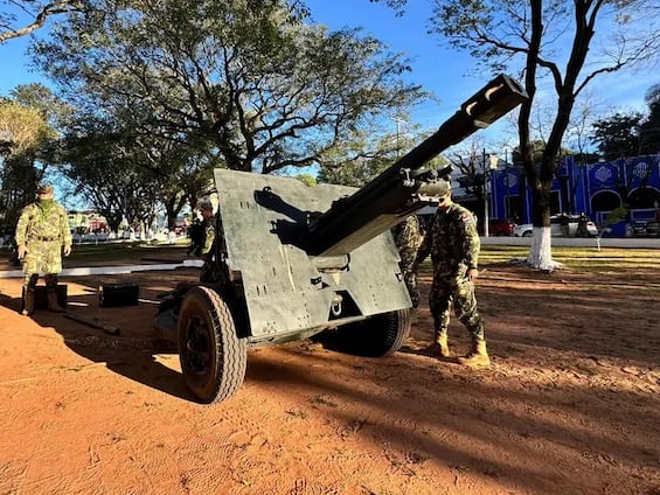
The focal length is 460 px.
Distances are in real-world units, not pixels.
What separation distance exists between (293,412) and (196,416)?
0.67 m

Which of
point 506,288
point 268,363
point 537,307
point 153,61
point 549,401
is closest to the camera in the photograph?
point 549,401

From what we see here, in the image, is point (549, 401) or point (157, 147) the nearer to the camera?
point (549, 401)

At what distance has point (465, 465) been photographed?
8.88 ft

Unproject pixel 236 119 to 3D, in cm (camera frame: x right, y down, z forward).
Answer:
(-400, -546, 1882)

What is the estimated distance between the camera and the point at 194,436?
2.88 m

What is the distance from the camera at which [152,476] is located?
2401 millimetres

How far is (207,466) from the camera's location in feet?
8.33

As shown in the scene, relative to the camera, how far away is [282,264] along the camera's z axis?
3615 millimetres

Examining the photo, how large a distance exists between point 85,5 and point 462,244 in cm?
955

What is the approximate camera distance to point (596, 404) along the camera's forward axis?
11.9 feet

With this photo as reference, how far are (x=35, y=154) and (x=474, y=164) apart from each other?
101 ft

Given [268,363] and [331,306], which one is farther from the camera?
[268,363]

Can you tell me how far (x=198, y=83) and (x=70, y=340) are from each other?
1441cm

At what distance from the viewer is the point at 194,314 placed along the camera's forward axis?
3584mm

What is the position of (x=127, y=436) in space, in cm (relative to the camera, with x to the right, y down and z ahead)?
(-126, 117, 282)

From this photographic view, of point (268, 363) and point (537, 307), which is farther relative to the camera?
point (537, 307)

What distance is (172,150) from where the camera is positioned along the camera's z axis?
1928 cm

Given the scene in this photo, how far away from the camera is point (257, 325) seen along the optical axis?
127 inches

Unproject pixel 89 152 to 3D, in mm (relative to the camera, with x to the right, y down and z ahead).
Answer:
(-9339, -3692, 16656)

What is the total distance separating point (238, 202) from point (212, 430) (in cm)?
169

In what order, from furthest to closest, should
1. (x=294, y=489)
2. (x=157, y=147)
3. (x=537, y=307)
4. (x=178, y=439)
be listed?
(x=157, y=147) > (x=537, y=307) > (x=178, y=439) > (x=294, y=489)

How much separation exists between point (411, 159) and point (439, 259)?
1.82 meters
